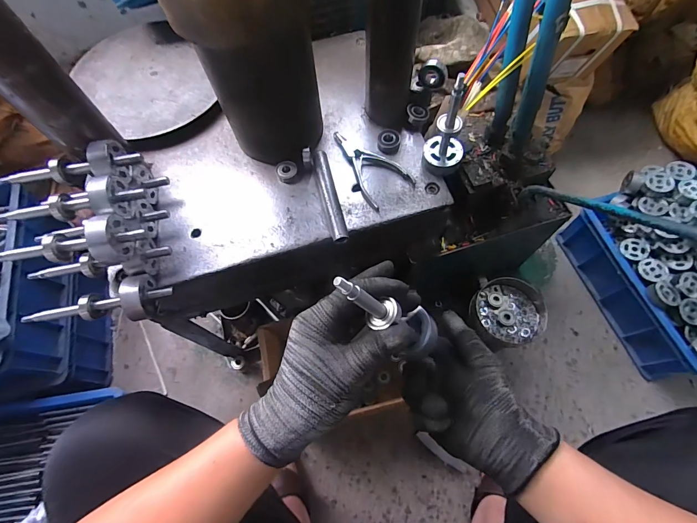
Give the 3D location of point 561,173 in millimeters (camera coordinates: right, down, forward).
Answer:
(690, -286, 1144)

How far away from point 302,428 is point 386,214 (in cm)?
28.9

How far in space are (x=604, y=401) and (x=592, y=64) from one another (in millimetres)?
796

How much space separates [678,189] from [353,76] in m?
0.710

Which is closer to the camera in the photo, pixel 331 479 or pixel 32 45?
pixel 32 45

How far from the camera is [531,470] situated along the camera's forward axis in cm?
29.6

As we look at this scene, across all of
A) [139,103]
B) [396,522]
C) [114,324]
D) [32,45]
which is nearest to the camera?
[32,45]

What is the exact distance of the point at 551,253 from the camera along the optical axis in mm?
929

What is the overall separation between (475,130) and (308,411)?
0.576 m

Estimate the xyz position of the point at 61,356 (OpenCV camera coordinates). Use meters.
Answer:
(-0.577, 0.191, 0.710)

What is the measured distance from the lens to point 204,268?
45.1cm

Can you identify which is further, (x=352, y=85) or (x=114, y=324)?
(x=114, y=324)

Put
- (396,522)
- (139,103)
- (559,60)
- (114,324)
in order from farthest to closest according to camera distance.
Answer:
1. (114,324)
2. (559,60)
3. (396,522)
4. (139,103)

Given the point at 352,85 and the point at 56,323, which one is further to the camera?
the point at 56,323

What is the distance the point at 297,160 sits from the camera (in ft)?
1.610

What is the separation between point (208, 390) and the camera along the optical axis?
0.818 m

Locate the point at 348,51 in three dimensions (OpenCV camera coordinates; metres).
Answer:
(0.000, -0.354, 0.597)

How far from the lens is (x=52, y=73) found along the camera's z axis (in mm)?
361

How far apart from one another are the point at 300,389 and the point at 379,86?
16.24 inches

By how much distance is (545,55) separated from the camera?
436 millimetres

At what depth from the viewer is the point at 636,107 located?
3.552 feet

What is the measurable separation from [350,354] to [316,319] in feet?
0.127

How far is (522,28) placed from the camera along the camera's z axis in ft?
1.520
